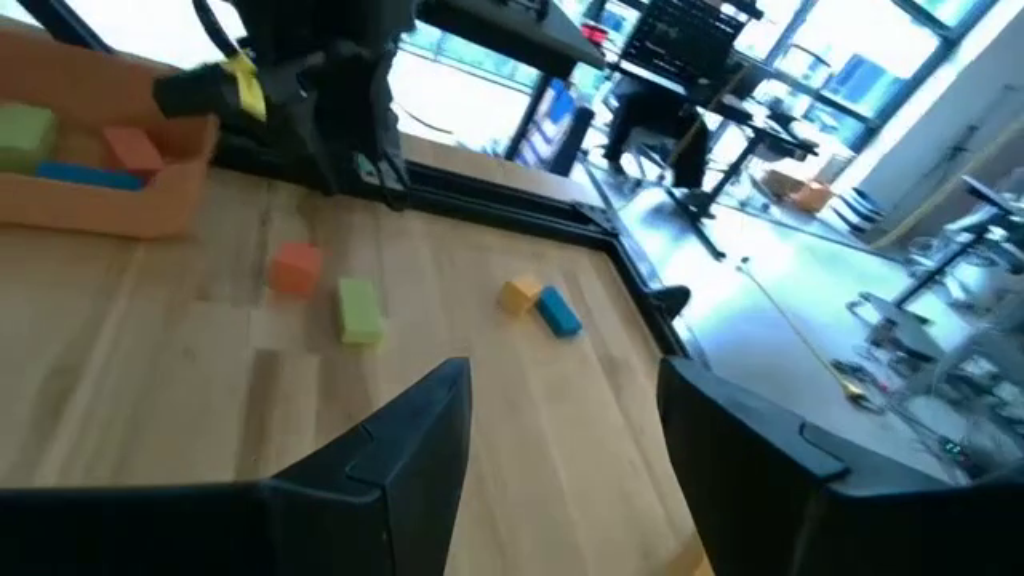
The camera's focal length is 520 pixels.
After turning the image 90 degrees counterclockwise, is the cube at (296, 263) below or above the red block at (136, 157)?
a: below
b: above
b
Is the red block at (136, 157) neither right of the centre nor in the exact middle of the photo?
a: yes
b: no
a
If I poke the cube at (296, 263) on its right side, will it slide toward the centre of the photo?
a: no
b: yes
a
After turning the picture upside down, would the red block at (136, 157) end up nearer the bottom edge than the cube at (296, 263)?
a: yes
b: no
a
